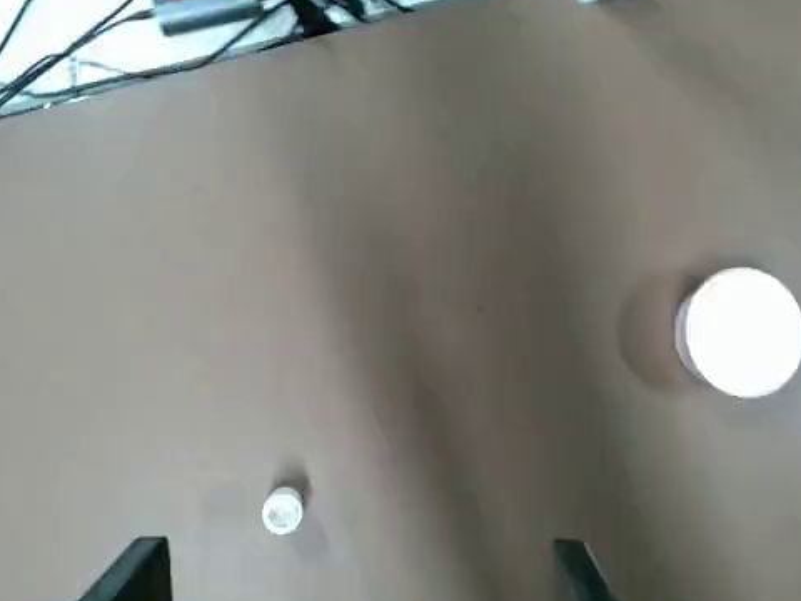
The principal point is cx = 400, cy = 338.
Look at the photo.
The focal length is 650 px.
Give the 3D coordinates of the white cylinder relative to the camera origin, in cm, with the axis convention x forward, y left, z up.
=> 60.4, -32.1, 0.5
